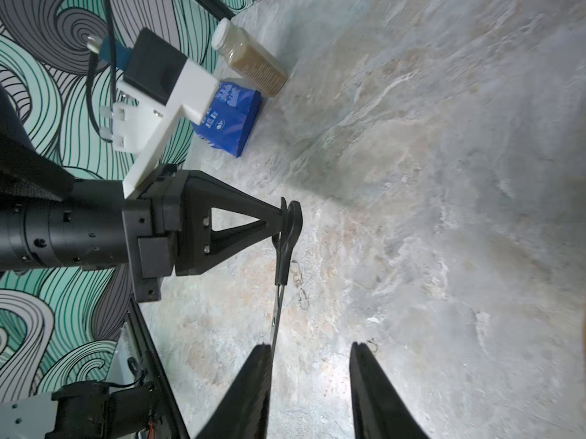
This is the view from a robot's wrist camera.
Input: Depth-wise, which is further back, the spot at column 504, row 423 or the spot at column 268, row 31?
Output: spot at column 268, row 31
Input: Compute the depth of the spot at column 264, row 182 in camera coordinates. Give it in m. Digits only.
Output: 0.354
Input: From the camera, how far is the spot at column 150, row 23? Give it in m. Digits only.
Output: 0.533
Input: Is the spot at column 581, row 44 nearer to the point the photo was taken from than the spot at column 199, row 321?
Output: Yes
Input: Camera-to-spot at column 548, row 186 range? Give it in m. Digits only.
Output: 0.149
Input: what is distance between the spot at column 548, row 186 and the spot at column 199, row 321
Give it in m. Digits only.
Output: 0.441
Input: need distance the spot at column 504, row 423 to the spot at column 581, row 44
Give it in m. Digits only.
Output: 0.231
